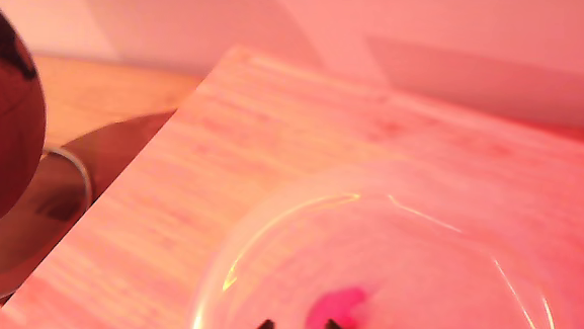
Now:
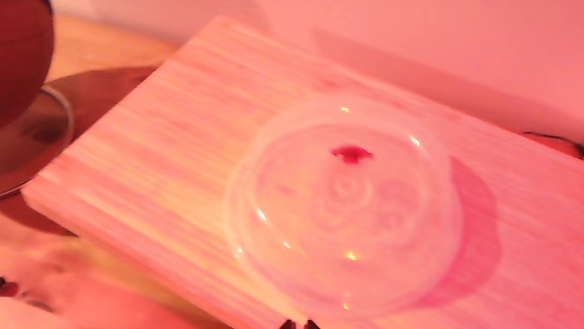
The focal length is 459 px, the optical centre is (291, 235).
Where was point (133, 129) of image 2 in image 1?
[120, 229]
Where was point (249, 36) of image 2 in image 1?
[273, 71]
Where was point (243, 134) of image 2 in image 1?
[266, 222]
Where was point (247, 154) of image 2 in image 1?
[272, 256]
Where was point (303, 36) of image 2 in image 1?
[352, 50]
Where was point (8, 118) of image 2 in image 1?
out of view
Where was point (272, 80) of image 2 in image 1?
[306, 132]
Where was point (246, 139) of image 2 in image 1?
[270, 230]
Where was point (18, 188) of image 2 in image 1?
hidden
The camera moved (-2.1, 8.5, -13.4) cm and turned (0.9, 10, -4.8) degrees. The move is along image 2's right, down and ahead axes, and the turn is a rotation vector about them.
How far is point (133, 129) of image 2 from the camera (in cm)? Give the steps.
Match in image 1: (120, 229)
Lens distortion: small
Without the rotation = (120, 229) rotated by (-0.9, -10, 4.8) degrees = (22, 217)
Parallax in x = 22 − 133 = -111 px
Pixels from centre = 22 − 291 = -269 px
Depth = (focal length × move right − pixels from centre × move ahead) ÷ parallax = (459 × (-2.1) − (-269) × (-13.4)) ÷ (-111) = (-963.9 − 3604.6) ÷ (-111) = -4568.5 ÷ (-111) = 41.2 cm
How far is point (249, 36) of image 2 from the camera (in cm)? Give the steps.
Match in image 1: (273, 71)
Lens distortion: small
Without the rotation = (273, 71) rotated by (-0.9, -10, 4.8) degrees = (206, 72)
Parallax in x = 206 − 249 = -43 px
Pixels from centre = 206 − 291 = -85 px
Depth = (focal length × move right − pixels from centre × move ahead) ÷ parallax = (459 × (-2.1) − (-85) × (-13.4)) ÷ (-43) = (-963.9 − 1139) ÷ (-43) = -2102.9 ÷ (-43) = 48.9 cm
